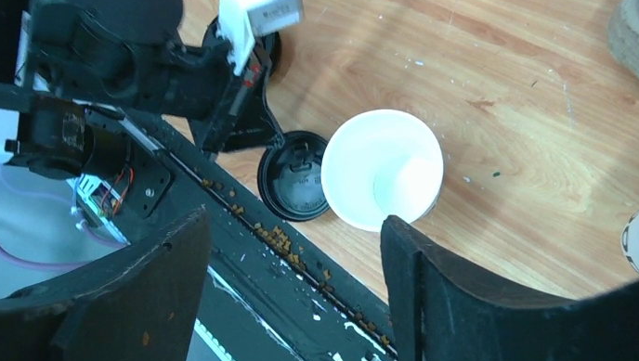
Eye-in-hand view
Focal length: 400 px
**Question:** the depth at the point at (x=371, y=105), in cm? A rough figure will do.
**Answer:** about 41 centimeters

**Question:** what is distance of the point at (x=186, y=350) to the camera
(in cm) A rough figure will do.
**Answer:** about 12 centimeters

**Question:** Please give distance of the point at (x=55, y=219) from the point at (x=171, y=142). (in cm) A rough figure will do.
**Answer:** about 22 centimeters

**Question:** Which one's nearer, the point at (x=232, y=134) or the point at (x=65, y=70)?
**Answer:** the point at (x=65, y=70)

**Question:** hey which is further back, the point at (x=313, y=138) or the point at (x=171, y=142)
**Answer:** the point at (x=171, y=142)

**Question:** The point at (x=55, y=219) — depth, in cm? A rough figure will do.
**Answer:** about 57 centimeters

